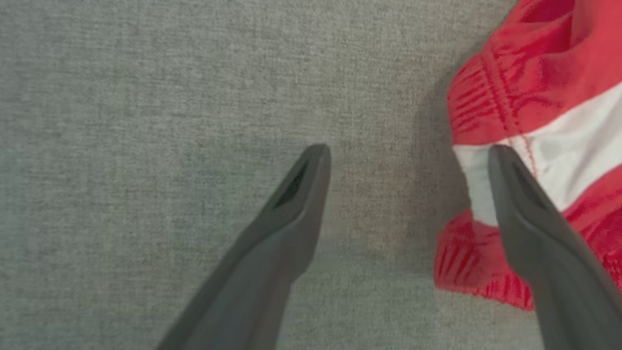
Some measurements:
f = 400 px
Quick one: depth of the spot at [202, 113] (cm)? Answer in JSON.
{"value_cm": 13.5}
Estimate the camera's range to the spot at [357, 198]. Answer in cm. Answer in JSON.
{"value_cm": 13.9}
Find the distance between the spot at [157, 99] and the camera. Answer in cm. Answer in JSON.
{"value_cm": 13.5}
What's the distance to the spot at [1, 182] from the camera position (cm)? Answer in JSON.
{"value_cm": 13.7}
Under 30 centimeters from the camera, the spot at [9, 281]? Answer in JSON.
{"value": true}
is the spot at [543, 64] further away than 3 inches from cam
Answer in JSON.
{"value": true}
